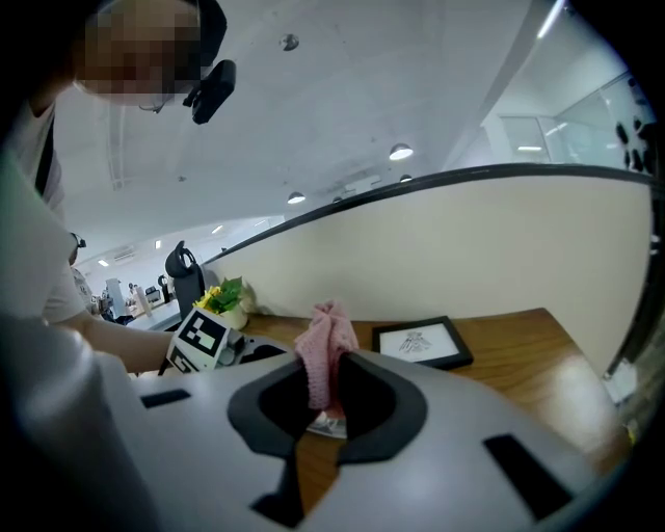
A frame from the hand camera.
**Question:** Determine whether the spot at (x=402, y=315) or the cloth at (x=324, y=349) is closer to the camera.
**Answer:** The cloth at (x=324, y=349).

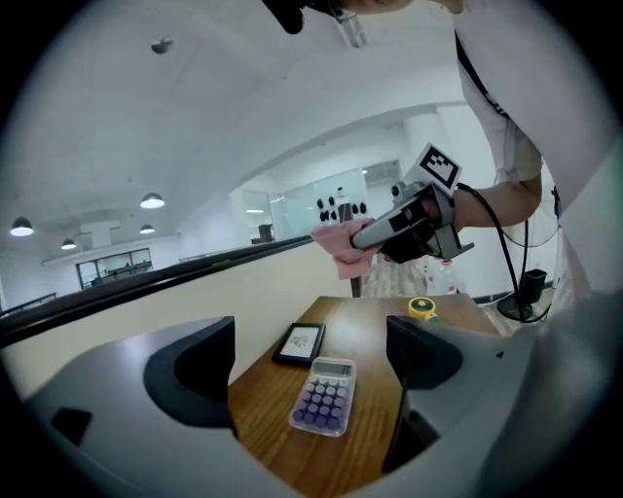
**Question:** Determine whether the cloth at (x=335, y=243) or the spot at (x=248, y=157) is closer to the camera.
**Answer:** The cloth at (x=335, y=243).

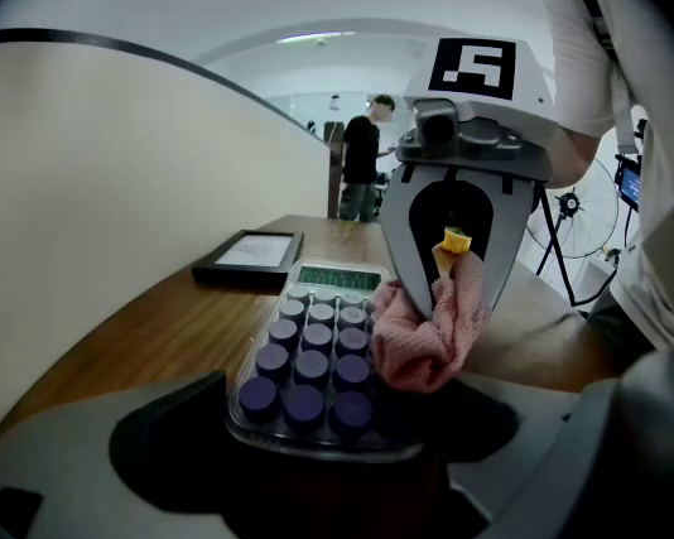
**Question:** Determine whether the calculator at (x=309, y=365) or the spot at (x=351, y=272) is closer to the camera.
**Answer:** The calculator at (x=309, y=365).

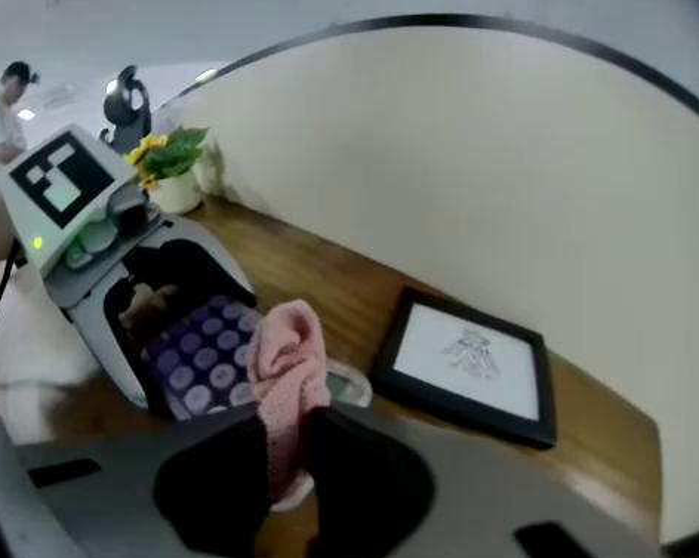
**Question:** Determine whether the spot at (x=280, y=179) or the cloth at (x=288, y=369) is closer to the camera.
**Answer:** The cloth at (x=288, y=369).

